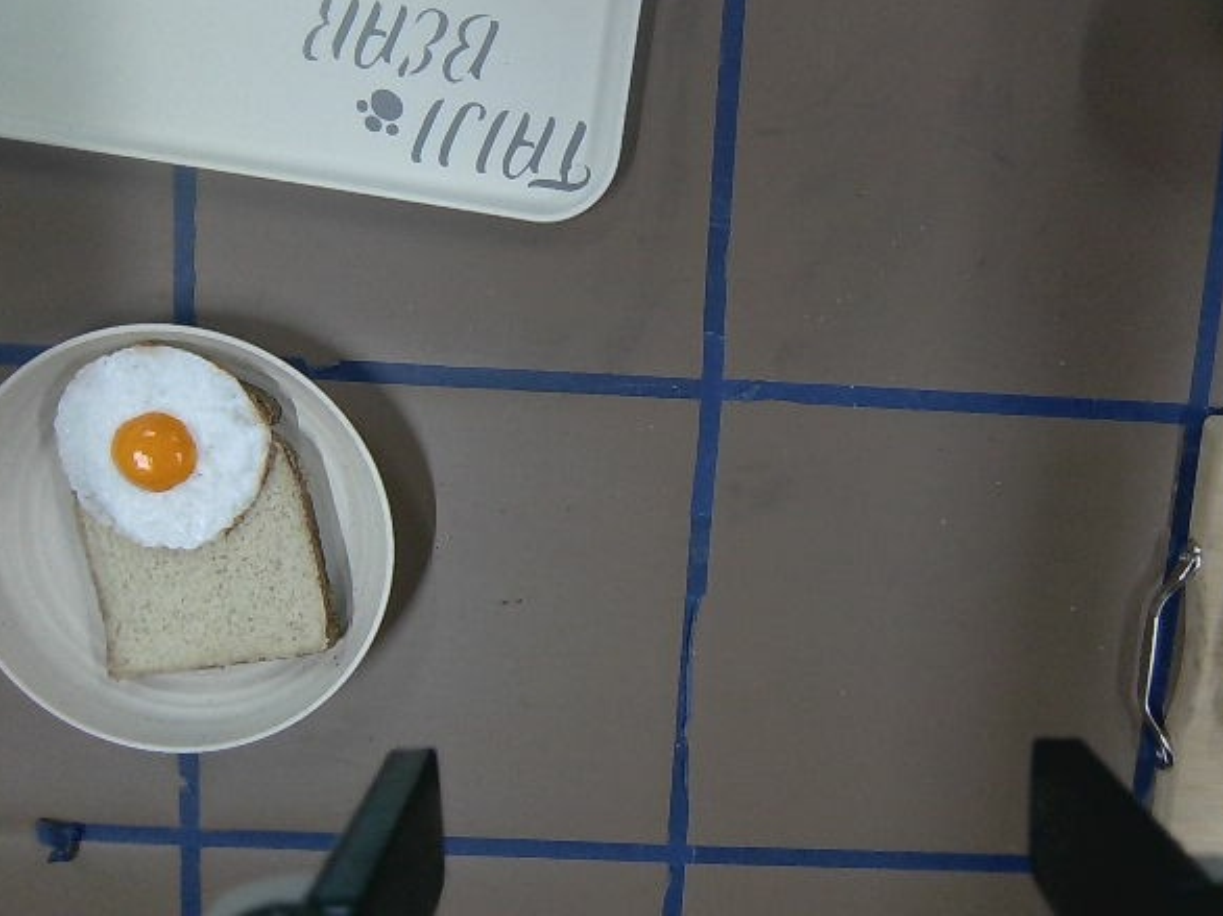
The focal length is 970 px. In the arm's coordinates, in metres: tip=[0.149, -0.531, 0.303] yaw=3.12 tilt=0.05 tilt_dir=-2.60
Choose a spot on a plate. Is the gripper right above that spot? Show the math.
Plate: pixel (42, 622)
Where the gripper would land: (659, 480)
Error right in the picture ≈ -0.294 m
Error up in the picture ≈ -0.059 m
Picture right, in the arm's axes = (cos(yaw), sin(yaw)) = (cos(3.12), sin(3.12)) = (-1.000, 0.022)
Picture up, in the arm's axes = (-sin(yaw), cos(yaw)) = (-0.022, -1.000)
Move = error right × picture right + error up × picture up = -0.294 × (-1.000, 0.022) + (-0.059) × (-0.022, -1.000) = (0.295, 0.053) m
New position = tip + move = (0.149, -0.531) + (0.295, 0.053) = (0.444, -0.478) m
Distance to move = √(0.295² + 0.053²) = 0.300 m
Lined up (within 0.02 m)? 0.300 ≥ 0.02, so no
